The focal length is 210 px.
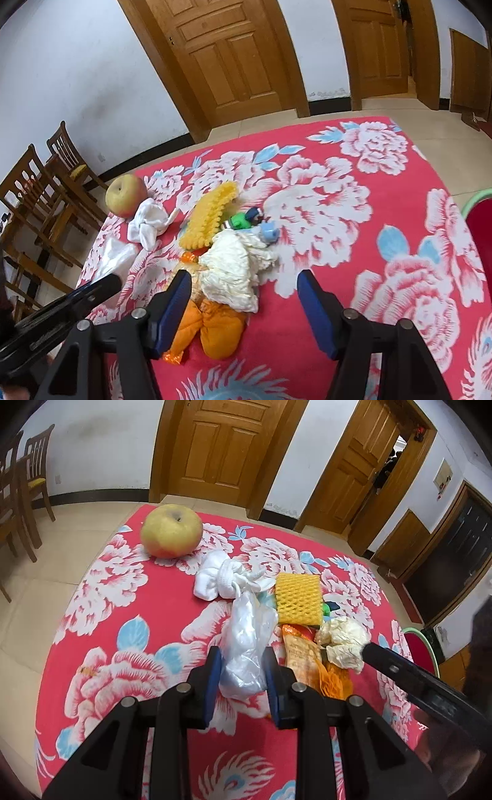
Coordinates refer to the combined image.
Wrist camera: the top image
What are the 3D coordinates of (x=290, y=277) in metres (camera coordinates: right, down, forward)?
(0.038, 0.065, 0.162)

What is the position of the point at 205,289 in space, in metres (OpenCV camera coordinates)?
(-0.030, 0.066, 0.141)

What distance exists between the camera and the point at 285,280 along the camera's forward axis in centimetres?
16.1

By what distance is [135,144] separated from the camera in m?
1.734

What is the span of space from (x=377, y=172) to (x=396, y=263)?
0.389 ft

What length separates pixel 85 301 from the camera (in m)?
0.109

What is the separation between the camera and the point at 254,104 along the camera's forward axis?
1.628 metres

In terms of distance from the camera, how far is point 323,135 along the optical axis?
0.291m

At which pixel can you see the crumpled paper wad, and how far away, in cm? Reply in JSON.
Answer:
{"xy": [234, 273], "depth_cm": 13.0}

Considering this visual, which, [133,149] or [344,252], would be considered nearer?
[344,252]

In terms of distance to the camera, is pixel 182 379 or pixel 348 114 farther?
pixel 348 114

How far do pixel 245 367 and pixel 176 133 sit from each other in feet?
5.933

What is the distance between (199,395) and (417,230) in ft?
0.798

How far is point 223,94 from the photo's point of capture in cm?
158.5

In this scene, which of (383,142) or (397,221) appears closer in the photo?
(397,221)

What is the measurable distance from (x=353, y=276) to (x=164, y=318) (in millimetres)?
143

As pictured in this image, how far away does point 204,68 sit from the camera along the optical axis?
55.65 inches

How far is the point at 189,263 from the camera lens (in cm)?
18.7
